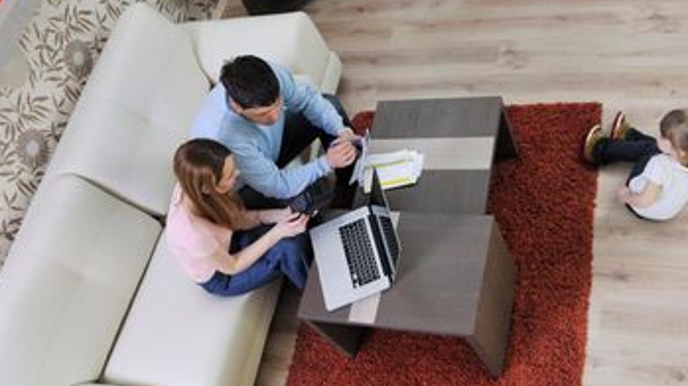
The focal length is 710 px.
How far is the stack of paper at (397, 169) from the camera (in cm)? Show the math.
Edge pixels: (364, 172), (423, 164)
Physical span ≈ 22.0 cm
Span in pixels = √((423 - 364)² + (172 - 164)²) = 60 px
Distance = focal length × physical span / span in pixels = 710 × 22.0 / 60 = 260.3 cm
